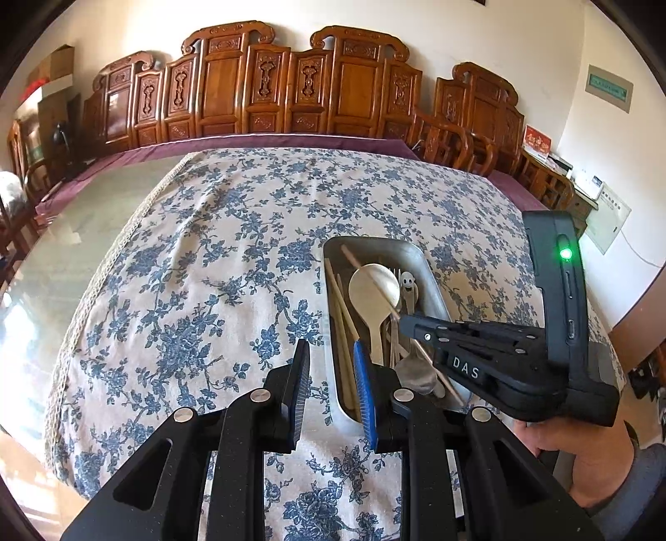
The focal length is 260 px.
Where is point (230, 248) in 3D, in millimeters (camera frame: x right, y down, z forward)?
(-144, -49, 341)

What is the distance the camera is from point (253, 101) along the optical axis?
1.018 meters

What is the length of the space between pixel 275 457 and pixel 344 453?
0.196 feet

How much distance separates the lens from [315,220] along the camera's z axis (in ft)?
1.333

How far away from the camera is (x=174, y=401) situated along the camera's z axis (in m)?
0.191

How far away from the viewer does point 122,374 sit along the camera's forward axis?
0.192m

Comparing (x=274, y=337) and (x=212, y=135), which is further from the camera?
(x=212, y=135)

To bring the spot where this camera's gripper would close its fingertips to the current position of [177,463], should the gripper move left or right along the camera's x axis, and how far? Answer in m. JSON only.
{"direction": "left", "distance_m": 0.040}

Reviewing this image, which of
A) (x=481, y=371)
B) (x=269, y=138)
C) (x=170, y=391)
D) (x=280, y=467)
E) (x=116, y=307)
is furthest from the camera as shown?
(x=269, y=138)

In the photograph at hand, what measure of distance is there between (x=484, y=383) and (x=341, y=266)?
0.217 m

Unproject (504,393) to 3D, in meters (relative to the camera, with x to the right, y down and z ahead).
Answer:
(0.085, 0.054, 0.096)

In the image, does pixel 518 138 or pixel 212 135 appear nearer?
pixel 212 135

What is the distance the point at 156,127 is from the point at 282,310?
147.5 centimetres

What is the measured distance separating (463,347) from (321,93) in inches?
53.28

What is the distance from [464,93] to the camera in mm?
1039

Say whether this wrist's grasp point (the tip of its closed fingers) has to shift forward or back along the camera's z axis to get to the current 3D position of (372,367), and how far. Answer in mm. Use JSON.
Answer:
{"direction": "back", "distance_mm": 33}

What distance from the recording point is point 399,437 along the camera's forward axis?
63 mm

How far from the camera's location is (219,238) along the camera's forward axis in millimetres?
353

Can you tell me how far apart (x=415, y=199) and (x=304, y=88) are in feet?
3.284

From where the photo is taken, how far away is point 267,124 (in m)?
1.102

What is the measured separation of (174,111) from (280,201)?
1215mm

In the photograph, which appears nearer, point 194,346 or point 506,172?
point 194,346

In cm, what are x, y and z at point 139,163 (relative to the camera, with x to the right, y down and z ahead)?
(-59.9, -37.0, 56.1)

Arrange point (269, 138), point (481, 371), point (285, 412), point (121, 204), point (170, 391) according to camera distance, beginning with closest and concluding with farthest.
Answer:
point (285, 412)
point (481, 371)
point (170, 391)
point (121, 204)
point (269, 138)

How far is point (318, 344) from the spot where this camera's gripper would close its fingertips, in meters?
0.131

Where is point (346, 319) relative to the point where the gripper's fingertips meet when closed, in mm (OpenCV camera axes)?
(14, 1, 120)

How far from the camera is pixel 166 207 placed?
1.309 feet
